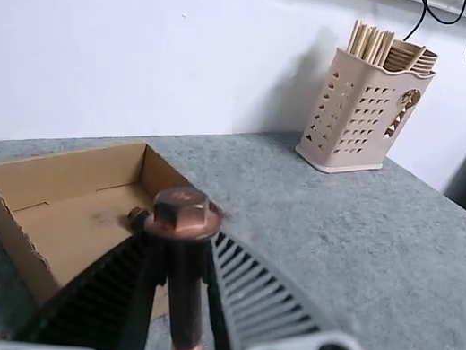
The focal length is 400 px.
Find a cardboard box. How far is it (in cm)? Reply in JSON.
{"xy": [57, 208], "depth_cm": 35.9}
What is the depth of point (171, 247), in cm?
10.9
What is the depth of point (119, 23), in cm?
42.6
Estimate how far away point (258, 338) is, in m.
0.08
